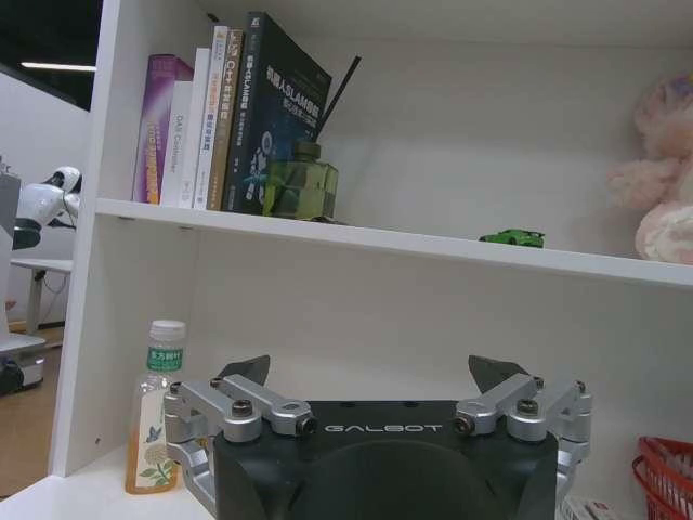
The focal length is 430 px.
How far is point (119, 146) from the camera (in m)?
0.538
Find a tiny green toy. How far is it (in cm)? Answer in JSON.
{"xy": [521, 237], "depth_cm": 47.6}
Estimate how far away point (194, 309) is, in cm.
74.5
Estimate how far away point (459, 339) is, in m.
0.659
